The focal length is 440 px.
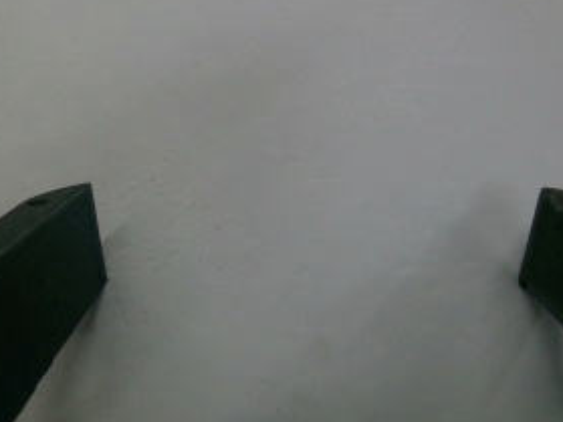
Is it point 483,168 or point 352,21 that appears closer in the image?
point 483,168

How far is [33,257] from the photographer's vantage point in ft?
0.219

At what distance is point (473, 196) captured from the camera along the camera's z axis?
0.106 metres

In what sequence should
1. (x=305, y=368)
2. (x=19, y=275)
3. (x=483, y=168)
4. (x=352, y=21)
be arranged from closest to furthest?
(x=19, y=275)
(x=305, y=368)
(x=483, y=168)
(x=352, y=21)

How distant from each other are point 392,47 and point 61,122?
0.093 m

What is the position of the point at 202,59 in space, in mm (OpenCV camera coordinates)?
(-22, -42, 123)

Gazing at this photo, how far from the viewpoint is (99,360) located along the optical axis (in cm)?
8.9

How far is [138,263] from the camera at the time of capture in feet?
0.320

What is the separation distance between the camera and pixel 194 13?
13.0 centimetres

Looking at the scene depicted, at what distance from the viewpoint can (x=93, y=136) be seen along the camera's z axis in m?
0.111

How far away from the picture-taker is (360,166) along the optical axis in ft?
0.358

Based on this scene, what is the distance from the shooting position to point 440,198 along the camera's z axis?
4.17 inches

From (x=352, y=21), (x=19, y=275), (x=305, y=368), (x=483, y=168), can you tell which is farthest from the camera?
(x=352, y=21)

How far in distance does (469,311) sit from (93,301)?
3.18 inches

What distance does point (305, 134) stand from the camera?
0.370ft

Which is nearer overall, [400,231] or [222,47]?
[400,231]

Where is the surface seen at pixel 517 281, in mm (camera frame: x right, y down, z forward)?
(53, 16, 97)

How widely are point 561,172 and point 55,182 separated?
0.412ft

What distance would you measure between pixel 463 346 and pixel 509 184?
0.141 ft

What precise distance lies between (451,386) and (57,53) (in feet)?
0.426

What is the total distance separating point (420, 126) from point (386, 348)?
58 mm

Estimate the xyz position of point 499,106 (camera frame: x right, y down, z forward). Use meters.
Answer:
(0.059, -0.029, 0.118)

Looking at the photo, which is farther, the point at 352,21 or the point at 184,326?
the point at 352,21
